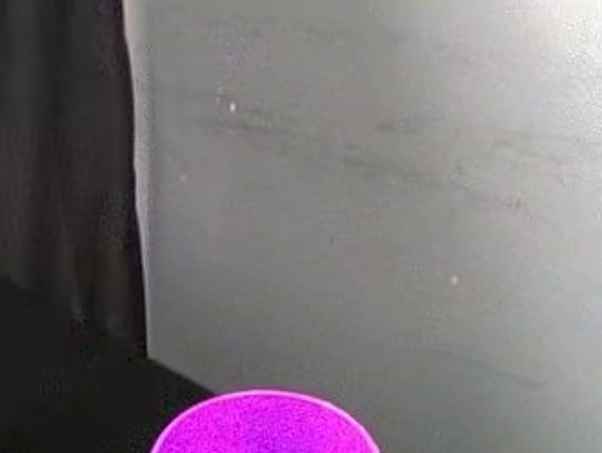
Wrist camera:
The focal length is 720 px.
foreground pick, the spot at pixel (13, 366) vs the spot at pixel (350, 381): the spot at pixel (13, 366)
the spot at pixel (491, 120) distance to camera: 72.7 centimeters
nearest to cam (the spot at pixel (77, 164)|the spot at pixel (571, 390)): the spot at pixel (571, 390)
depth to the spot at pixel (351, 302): 88.1 centimeters
